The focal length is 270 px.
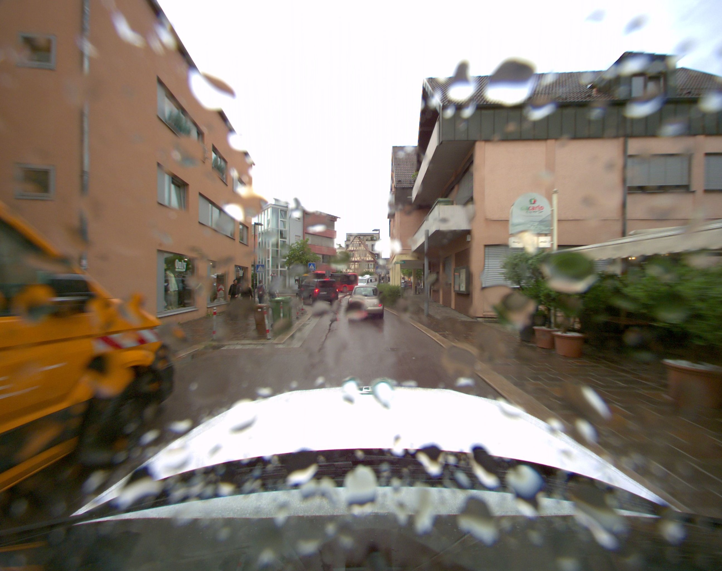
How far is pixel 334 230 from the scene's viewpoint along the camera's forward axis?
47.1m

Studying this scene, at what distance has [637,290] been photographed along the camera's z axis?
3.70m

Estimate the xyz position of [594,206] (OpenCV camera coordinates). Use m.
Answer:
(9.06, -3.03, 10.72)

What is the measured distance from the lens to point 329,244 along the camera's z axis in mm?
46279

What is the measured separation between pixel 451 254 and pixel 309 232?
31443 mm

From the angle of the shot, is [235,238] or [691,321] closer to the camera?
[691,321]

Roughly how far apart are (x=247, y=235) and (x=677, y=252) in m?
20.7

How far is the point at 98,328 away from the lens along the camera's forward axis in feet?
7.57

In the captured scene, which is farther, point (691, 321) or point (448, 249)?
point (448, 249)

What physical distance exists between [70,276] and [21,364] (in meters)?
0.63

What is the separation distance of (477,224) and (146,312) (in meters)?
11.0

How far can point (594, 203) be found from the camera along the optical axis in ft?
35.2

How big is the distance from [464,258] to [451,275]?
222 cm

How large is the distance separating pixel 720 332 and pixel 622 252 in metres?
1.79

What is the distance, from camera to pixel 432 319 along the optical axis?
11.0 meters

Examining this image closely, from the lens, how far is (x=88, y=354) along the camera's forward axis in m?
2.25

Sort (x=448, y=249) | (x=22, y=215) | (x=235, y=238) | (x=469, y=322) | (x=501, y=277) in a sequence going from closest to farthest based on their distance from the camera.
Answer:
(x=22, y=215)
(x=501, y=277)
(x=469, y=322)
(x=448, y=249)
(x=235, y=238)

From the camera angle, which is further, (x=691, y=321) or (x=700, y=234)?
(x=700, y=234)

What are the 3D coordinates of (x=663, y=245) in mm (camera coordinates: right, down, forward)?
(4331, -550, 3936)

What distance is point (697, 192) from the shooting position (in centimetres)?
1050

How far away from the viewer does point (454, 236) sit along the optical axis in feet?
44.0

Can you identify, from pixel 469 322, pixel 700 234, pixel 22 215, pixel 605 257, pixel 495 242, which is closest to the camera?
pixel 22 215

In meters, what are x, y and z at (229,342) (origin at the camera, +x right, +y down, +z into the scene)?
(-3.68, 1.57, 7.31)
